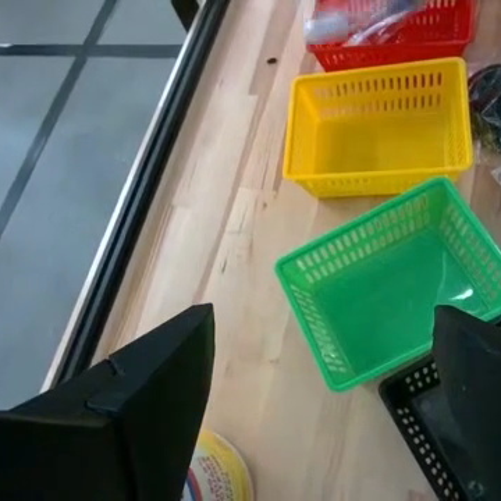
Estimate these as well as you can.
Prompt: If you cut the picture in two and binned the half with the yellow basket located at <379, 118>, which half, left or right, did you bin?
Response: Right.

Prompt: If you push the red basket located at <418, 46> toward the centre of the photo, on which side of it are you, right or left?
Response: Right.

